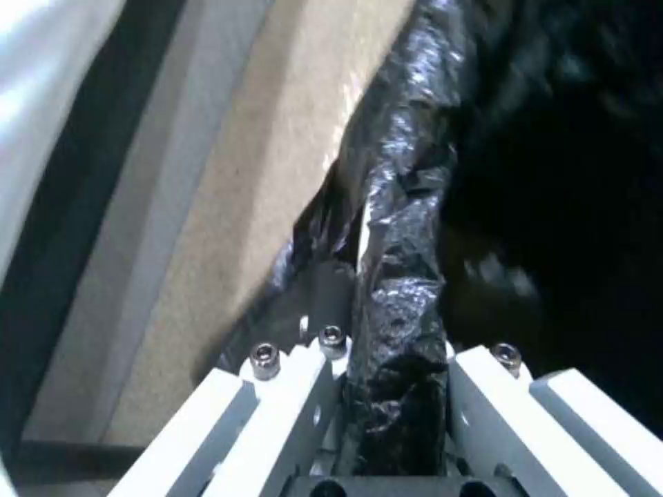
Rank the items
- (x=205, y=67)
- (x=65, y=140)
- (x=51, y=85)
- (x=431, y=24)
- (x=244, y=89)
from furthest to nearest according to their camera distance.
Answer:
(x=244, y=89) → (x=205, y=67) → (x=65, y=140) → (x=51, y=85) → (x=431, y=24)

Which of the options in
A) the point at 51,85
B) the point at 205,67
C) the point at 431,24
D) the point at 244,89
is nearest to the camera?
the point at 431,24

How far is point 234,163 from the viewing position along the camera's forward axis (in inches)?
20.80

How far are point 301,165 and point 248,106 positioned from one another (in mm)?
138

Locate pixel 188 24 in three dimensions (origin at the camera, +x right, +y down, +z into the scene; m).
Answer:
(-0.185, -0.217, 0.429)

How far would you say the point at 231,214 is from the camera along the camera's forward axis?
50.8 cm

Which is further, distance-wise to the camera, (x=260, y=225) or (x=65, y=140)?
(x=260, y=225)

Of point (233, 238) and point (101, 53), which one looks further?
point (233, 238)

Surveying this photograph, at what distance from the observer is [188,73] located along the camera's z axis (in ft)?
1.456

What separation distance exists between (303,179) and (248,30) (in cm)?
25.9

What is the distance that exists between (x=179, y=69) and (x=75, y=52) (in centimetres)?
19.8

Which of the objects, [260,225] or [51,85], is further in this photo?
[260,225]

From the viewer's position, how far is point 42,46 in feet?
0.681

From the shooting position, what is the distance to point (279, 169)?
0.506 metres

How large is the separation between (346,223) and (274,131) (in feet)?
1.443

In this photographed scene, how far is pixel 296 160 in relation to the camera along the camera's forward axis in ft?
1.656

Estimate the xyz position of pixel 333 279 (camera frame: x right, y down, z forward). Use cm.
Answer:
(0.0, 0.7, 11.4)

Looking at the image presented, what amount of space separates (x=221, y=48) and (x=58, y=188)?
1.071ft

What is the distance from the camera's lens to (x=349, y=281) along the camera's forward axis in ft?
0.369

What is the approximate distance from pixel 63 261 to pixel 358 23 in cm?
49.7

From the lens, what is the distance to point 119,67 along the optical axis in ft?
0.997

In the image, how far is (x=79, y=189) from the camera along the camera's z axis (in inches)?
11.28

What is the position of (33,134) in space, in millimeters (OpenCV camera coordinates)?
(-194, -56, 216)
